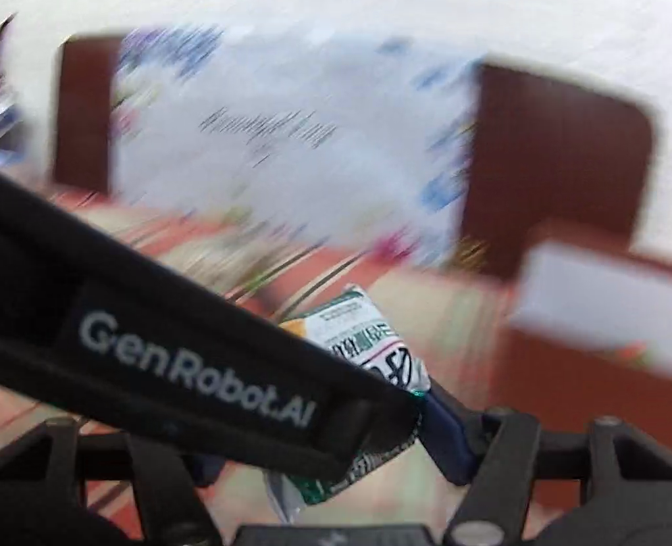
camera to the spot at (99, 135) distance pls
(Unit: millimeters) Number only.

632

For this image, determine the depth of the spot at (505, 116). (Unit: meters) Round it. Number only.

0.47

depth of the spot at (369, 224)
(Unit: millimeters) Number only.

544

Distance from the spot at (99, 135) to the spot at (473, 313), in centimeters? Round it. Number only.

56

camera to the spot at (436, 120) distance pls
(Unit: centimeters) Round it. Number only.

49

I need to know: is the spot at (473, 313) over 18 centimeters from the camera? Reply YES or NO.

YES

